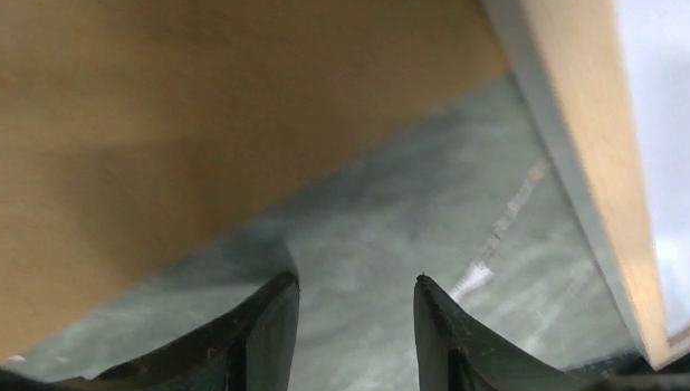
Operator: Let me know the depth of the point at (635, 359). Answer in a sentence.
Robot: The range from the camera to the point at (635, 359) is 38.6cm.
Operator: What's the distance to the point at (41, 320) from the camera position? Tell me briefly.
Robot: The point at (41, 320) lies at roughly 12.6cm from the camera.
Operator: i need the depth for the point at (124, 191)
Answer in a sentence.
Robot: The picture puts the point at (124, 191) at a depth of 10.8cm.
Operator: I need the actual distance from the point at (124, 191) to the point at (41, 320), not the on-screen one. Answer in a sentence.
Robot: The distance from the point at (124, 191) to the point at (41, 320) is 4.8cm.
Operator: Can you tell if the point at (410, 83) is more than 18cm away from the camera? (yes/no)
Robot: No
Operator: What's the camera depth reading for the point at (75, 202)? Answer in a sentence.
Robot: The point at (75, 202) has a depth from the camera of 10.6cm.
